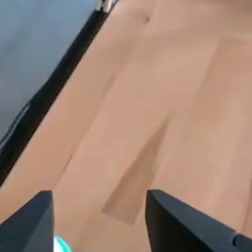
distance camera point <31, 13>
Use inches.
Depth: 68.5 in.
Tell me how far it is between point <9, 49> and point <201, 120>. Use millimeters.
Close to 1438 mm.
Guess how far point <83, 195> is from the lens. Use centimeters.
It's 32.1 cm away.
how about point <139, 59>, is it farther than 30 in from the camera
no
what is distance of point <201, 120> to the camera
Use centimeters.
36.1 cm, roughly.
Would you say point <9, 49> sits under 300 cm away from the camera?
yes
